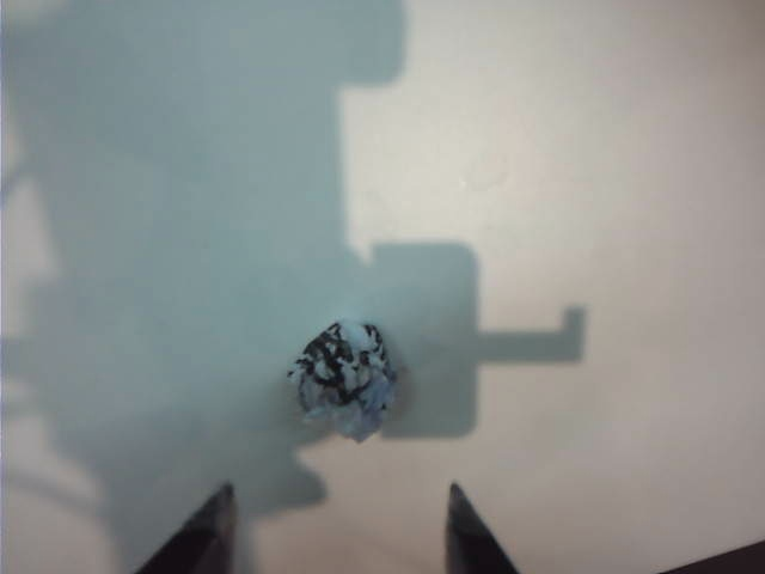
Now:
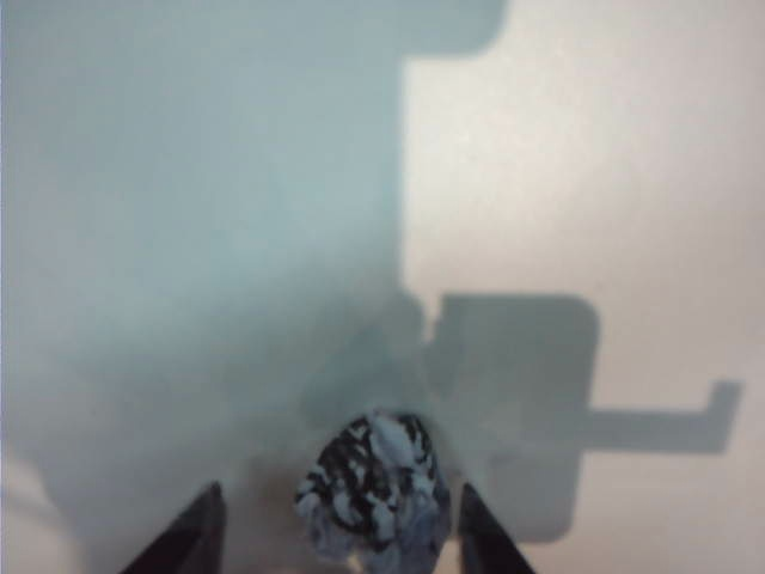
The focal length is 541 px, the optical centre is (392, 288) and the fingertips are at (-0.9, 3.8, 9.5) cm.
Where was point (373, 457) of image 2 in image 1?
[342, 340]
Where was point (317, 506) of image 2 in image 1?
[303, 374]
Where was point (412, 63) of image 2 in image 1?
[345, 90]
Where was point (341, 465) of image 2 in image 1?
[320, 346]
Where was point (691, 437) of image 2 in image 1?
[555, 349]
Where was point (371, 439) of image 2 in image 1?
[340, 332]
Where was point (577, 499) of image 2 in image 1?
[479, 400]
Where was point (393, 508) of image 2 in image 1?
[355, 368]
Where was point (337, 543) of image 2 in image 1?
[317, 400]
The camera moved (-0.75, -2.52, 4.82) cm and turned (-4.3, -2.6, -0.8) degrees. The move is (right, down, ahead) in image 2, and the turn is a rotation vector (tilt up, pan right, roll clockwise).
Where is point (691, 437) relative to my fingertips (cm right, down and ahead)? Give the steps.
Match in image 1: (555, 349)
Lens distortion: small
With the camera's turn undone = (555, 349) rotated by (4.3, 2.6, 0.8) degrees = (581, 311)
Disparity in y = 311 − 437 = -126 px
Pixels from centre = 311 − 288 = 23 px
Depth = (focal length × move down − pixels from centre × move ahead) / disparity = (541 × (-2.52) − 23 × 4.82) / (-126) = (-1363.32 − 110.86) / (-126) = -1474.18 / (-126) = 11.7 cm
Right of the camera = (x − centre x) × depth / focal length = (691 − 392) × 11.7 / 541 = 6.5 cm
Down from the camera = (y − centre y) × depth / focal length = (437 − 288) × 11.7 / 541 = 3.2 cm
From the fingertips = (right, down, depth) − fingertips = (6.5, 3.2, 11.7) − (-0.9, 3.8, 9.5) = (7.4, -0.6, 2.2) cm
Is that point where the fingertips would close? no
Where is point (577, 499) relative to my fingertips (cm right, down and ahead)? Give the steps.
Match in image 1: (479, 400)
Lens distortion: small
With the camera's turn undone = (479, 400) rotated by (4.3, 2.6, 0.8) degrees = (502, 360)
Disparity in y = 360 − 499 = -139 px
Pixels from centre = 360 − 288 = 72 px
Depth = (focal length × move down − pixels from centre × move ahead) / disparity = (541 × (-2.52) − 72 × 4.82) / (-139) = (-1363.32 − 347.04) / (-139) = -1710.36 / (-139) = 12.3 cm
Right of the camera = (x − centre x) × depth / focal length = (577 − 392) × 12.3 / 541 = 4.2 cm
Down from the camera = (y − centre y) × depth / focal length = (499 − 288) × 12.3 / 541 = 4.8 cm
From the fingertips = (right, down, depth) − fingertips = (4.2, 4.8, 12.3) − (-0.9, 3.8, 9.5) = (5.1, 1.0, 2.8) cm
Is that point where the fingertips would close? no
